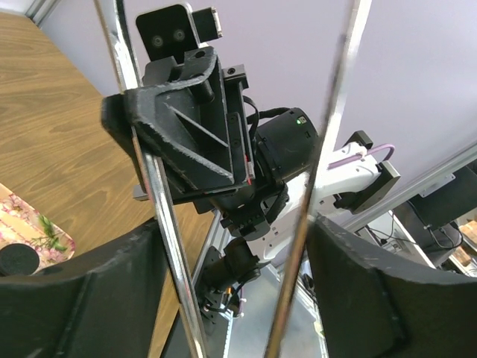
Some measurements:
Input: Report the distance the black cookie @ (16, 261) lies ahead of the fingertips along the gripper's heading.
A) 10.6 cm B) 2.8 cm C) 4.4 cm D) 6.8 cm
Output: D
Input: Left/right offset of the black cookie @ (16, 261) with respect to the end effector?
A) left 27.2 cm B) right 27.2 cm
Output: A
